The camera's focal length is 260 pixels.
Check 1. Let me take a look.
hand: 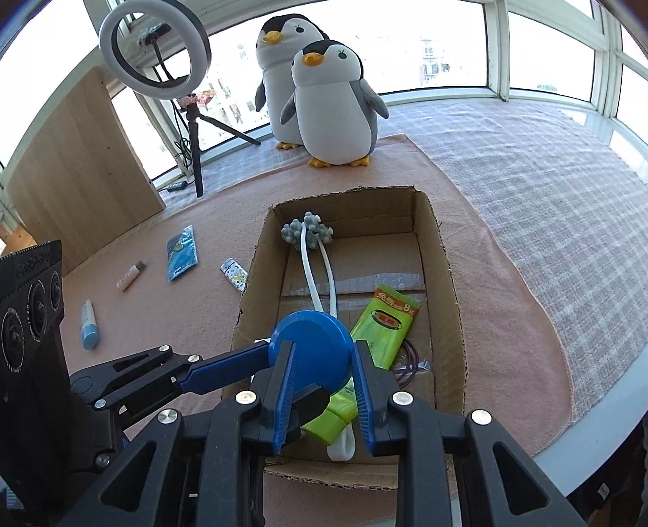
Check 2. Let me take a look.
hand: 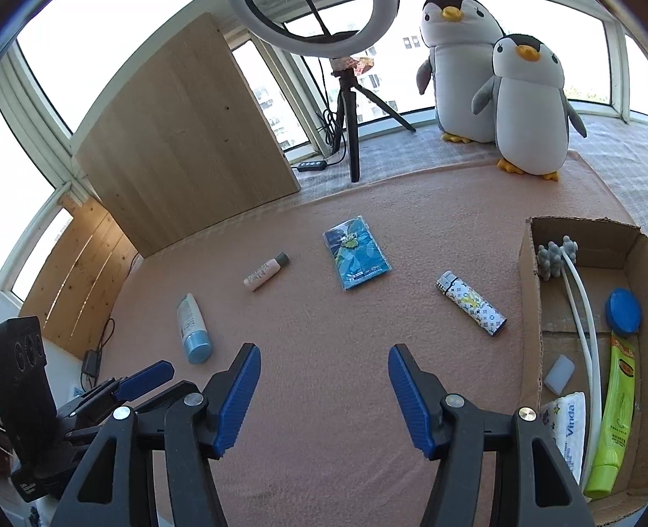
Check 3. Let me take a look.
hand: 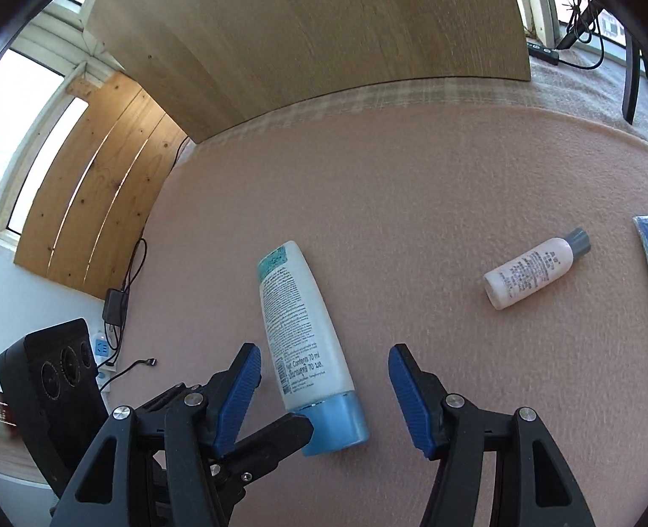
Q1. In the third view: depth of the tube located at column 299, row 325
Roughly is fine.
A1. About 15 cm

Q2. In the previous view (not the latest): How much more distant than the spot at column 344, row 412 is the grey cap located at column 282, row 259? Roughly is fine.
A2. About 15 cm

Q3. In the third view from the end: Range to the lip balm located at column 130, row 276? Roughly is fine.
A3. About 38 cm

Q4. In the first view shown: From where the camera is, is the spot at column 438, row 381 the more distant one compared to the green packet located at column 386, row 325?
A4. No

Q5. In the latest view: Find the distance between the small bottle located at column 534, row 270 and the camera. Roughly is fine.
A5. About 10 cm

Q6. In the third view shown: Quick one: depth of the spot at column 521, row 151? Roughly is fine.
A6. About 13 cm

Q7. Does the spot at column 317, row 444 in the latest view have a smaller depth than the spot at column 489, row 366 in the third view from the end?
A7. Yes

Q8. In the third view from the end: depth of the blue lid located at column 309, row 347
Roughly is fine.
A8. About 13 cm

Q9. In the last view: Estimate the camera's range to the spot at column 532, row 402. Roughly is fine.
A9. About 9 cm

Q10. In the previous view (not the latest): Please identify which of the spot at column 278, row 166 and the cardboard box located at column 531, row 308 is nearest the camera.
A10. The cardboard box located at column 531, row 308

